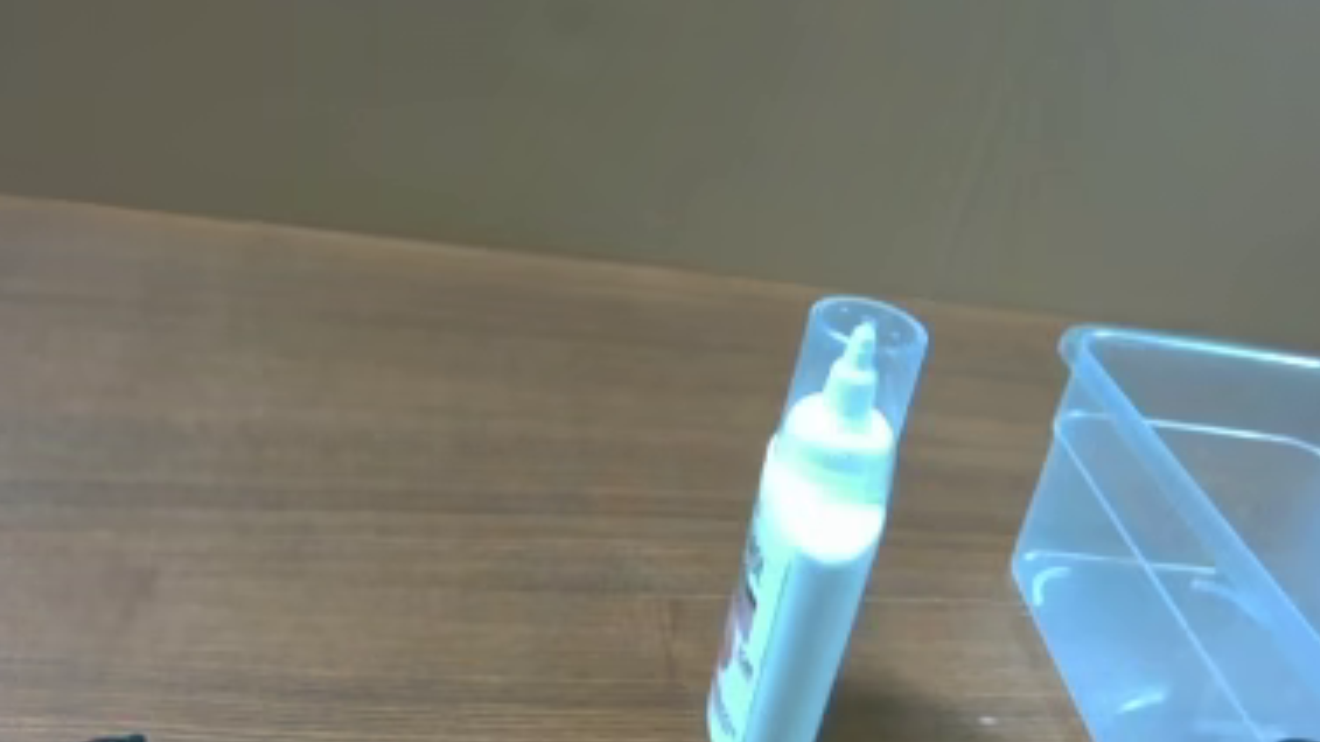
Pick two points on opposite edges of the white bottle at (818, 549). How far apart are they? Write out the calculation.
Actual size ≈ 3.0 cm
Endpoints: (751, 533), (870, 562)
Size in the image = √((870 - 751)² + (562 - 533)²) = 122 px
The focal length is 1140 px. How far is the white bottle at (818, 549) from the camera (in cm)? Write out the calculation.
Depth = focal length · actual size / size in the image = 1140 · 3.0 / 122 = 28.0 cm
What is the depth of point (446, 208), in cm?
58.3
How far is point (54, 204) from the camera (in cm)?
54.5
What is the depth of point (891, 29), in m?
0.568
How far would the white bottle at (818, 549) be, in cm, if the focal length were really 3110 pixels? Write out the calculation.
Depth = focal length · actual size / size in the image = 3110 · 3.0 / 122 = 76.5 cm
